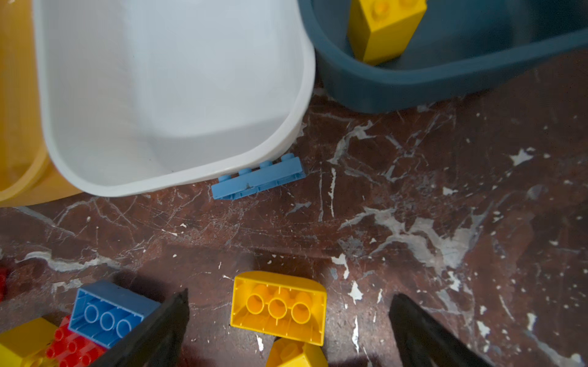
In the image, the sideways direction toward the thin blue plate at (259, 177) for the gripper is left.
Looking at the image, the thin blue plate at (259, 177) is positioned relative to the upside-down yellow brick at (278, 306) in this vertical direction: up.
